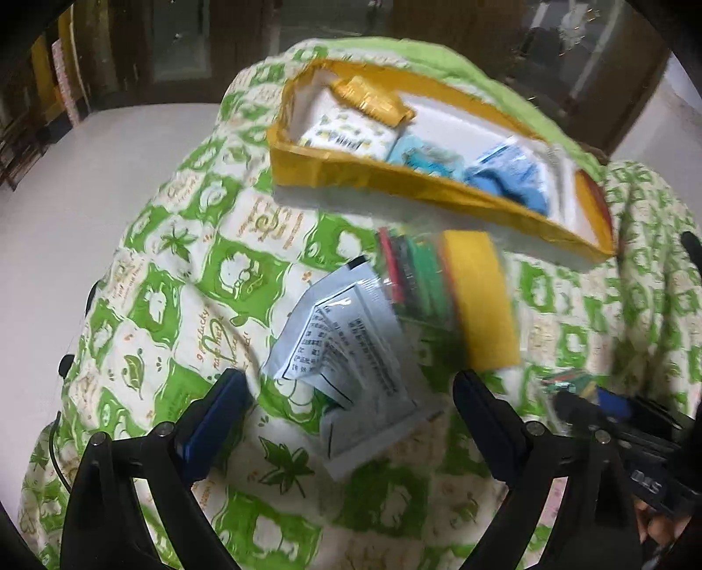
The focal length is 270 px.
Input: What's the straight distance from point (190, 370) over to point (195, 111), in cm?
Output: 143.5 cm
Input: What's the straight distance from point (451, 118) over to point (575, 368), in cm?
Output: 27.8 cm
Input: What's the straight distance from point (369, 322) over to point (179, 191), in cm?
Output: 15.8 cm
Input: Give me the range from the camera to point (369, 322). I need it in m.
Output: 0.117 m
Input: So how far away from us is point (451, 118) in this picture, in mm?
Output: 240 mm
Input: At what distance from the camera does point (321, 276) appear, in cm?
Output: 13.5 cm
